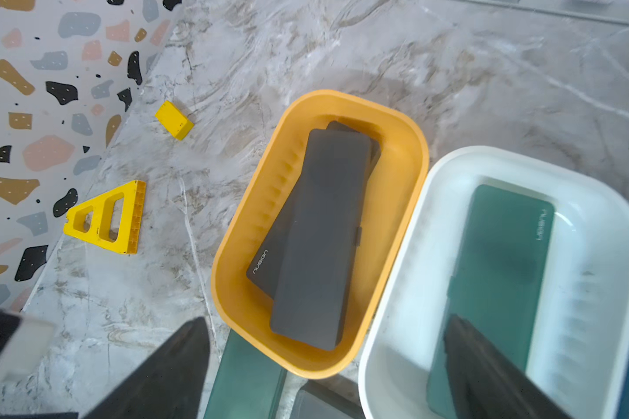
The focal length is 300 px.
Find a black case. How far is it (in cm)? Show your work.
Pixel: (312, 294)
Edges: (289, 232), (356, 244)
Apparent size = sqrt((356 - 289)^2 + (244 - 232)^2) = 68 px
Actual size: about 6.8 cm
Depth = focal length * actual size / apparent size = 300 * 6.8 / 68 = 30.0 cm
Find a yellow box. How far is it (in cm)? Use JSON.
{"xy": [174, 120], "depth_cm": 44.1}
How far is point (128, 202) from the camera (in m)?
0.423
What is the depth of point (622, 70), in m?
0.315
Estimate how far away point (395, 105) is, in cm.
37.3
